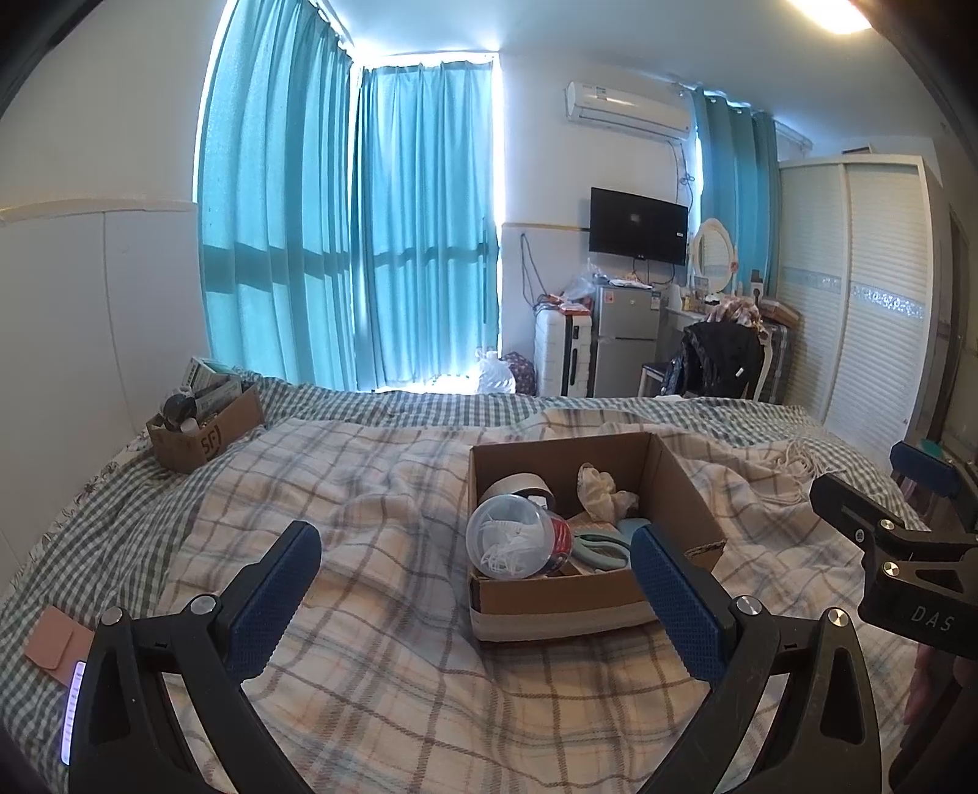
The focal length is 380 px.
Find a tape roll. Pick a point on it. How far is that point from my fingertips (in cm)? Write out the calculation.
Where the fingertips would meet: pixel (474, 515), depth ≈ 13.1 cm
Tape roll: pixel (518, 484), depth ≈ 38.8 cm
Forward = object depth − fingertip depth = 38.8 − 13.1 = 25.7 cm
Right of the fingertips ≈ 4.5 cm
Down from the fingertips ≈ 3.4 cm
Total distance = √(forward² + right² + down²) = √(25.7² + 4.5² + 3.4²) = 26.3 cm
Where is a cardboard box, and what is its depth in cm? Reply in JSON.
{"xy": [568, 604], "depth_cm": 25.7}
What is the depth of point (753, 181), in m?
1.804
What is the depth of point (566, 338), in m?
2.009
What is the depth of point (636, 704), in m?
0.223
